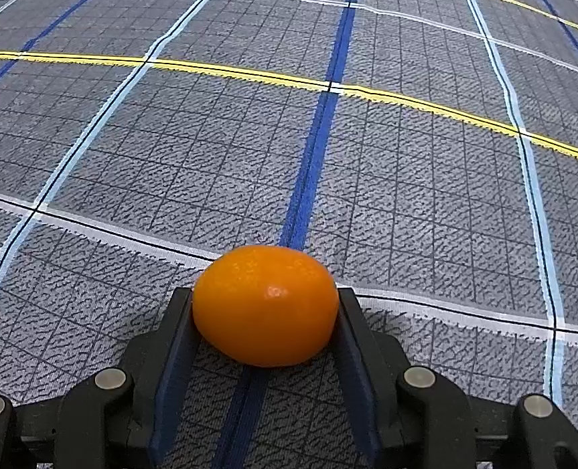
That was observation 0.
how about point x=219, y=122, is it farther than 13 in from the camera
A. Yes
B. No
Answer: B
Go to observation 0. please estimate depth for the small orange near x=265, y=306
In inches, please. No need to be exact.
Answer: 4 in.
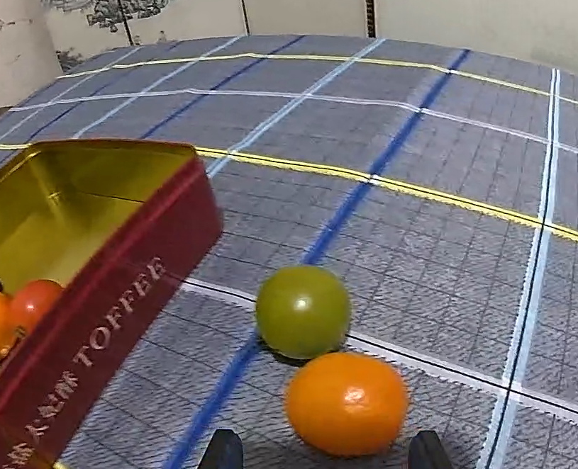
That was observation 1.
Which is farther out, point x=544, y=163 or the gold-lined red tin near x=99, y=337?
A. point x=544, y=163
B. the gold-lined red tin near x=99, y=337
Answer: A
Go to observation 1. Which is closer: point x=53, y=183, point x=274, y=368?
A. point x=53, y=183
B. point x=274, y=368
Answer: B
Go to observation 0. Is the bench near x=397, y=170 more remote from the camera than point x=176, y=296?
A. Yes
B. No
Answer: A
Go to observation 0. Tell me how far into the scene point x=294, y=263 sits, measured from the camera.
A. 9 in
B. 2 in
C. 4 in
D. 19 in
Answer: C
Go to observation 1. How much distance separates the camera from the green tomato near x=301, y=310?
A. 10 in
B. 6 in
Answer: B
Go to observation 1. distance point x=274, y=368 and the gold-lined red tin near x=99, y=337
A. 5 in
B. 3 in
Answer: B
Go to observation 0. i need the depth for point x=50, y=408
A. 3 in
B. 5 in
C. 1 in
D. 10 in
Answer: A
